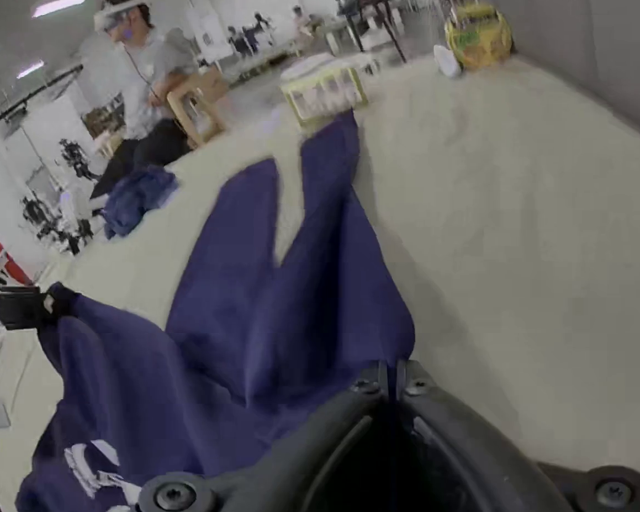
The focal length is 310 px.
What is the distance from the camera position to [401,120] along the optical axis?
0.449 m

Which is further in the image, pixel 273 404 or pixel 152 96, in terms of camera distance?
pixel 152 96

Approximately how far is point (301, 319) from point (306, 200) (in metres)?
0.205

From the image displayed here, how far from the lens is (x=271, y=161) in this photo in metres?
0.529

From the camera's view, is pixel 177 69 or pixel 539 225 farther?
pixel 177 69

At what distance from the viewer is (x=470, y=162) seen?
30.4cm

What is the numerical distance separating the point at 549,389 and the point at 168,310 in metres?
0.401

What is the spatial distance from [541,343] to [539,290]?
41 mm

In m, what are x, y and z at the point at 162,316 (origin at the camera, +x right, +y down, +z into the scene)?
(-0.204, 0.078, 0.374)

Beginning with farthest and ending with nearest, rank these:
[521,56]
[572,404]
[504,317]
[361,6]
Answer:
[361,6] > [521,56] > [504,317] > [572,404]

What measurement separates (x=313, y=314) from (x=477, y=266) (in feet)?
0.419

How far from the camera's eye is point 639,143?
197mm

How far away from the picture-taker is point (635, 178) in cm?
18.0

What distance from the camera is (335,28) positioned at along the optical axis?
5.817 m

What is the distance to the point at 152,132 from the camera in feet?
4.066

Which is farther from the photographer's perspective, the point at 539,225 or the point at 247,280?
the point at 247,280

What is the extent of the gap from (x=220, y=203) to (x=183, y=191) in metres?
0.256

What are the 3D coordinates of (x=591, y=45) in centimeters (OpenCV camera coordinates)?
(32.2, -26.3, 22.3)

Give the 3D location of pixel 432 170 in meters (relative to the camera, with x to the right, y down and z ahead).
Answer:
(0.123, -0.095, 0.324)

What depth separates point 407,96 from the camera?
20.20 inches

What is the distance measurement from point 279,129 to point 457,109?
41.8 cm

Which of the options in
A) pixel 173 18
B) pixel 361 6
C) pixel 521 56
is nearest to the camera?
pixel 521 56

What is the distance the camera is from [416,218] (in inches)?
11.19
